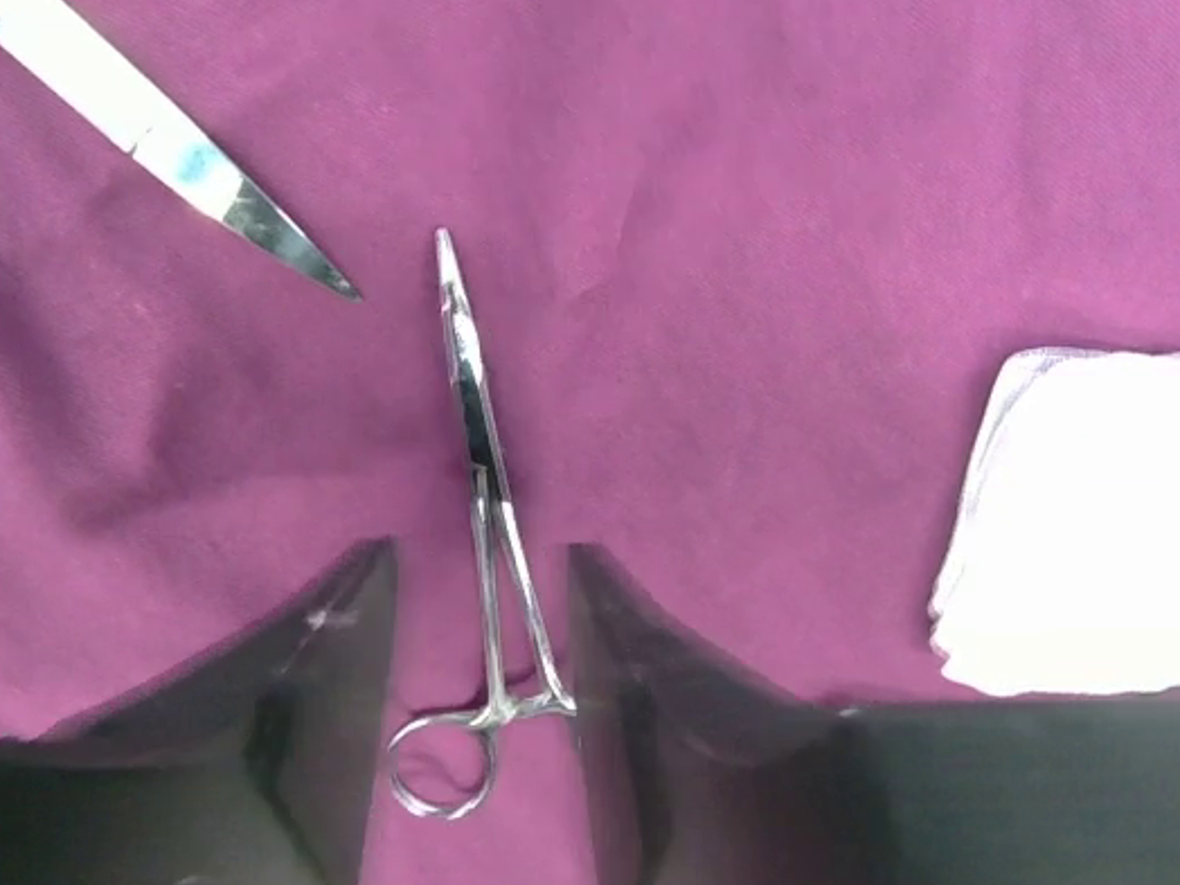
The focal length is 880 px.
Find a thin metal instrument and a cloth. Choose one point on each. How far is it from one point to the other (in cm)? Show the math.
Thin metal instrument: pixel (93, 86), depth ≈ 12.9 cm
Cloth: pixel (769, 167), depth ≈ 14.6 cm
Gap in the image plane ≈ 10.5 cm
Depth gap = 14.6 − 12.9 = 1.7 cm
Total distance = √(gap in the image plane² + depth gap²) = √(10.5² + 1.7²) = 10.6 cm
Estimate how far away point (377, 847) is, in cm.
20.6
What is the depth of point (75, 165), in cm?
13.4
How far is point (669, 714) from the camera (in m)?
0.077
